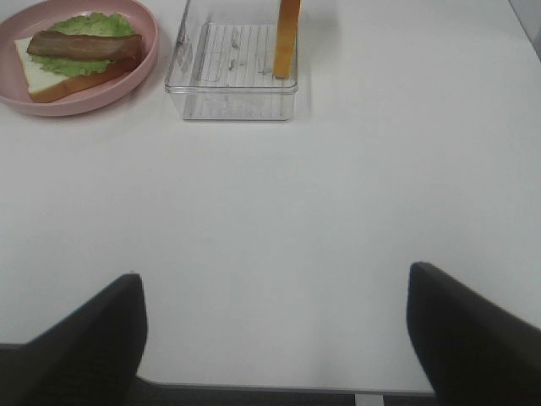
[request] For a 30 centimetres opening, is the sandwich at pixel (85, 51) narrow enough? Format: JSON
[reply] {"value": true}
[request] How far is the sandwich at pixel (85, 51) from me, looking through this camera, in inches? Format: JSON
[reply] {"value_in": 18.2}
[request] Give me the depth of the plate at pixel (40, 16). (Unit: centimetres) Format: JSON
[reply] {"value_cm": 53.6}
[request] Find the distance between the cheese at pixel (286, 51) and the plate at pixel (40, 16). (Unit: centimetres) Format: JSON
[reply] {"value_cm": 32.6}
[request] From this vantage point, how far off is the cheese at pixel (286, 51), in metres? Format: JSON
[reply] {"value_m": 0.450}
